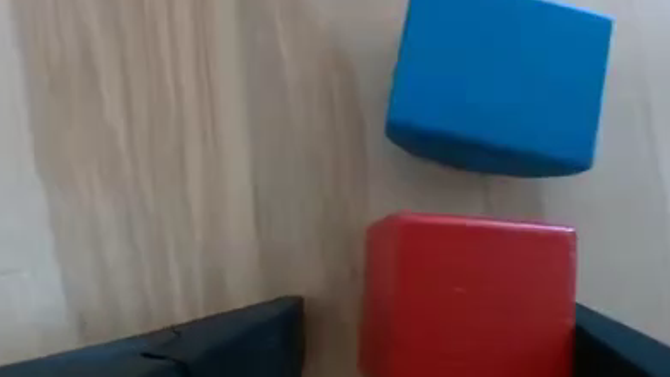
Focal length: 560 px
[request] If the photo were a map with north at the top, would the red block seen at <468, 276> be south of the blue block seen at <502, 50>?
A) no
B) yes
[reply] B)
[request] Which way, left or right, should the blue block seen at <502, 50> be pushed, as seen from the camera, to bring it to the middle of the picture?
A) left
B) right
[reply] A)
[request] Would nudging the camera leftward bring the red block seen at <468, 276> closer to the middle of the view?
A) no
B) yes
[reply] A)
